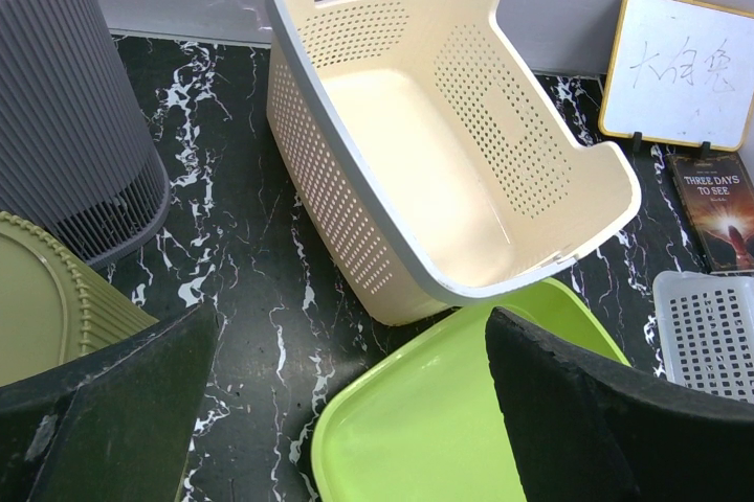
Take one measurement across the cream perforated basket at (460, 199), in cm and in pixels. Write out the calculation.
Real size ≈ 29.4 cm
Edge pixels: (301, 198), (530, 71)
Apparent size = √((530 - 301)² + (198 - 71)²) = 262 px
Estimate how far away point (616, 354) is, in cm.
50.8
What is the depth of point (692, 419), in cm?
6.1
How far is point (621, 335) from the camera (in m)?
0.611
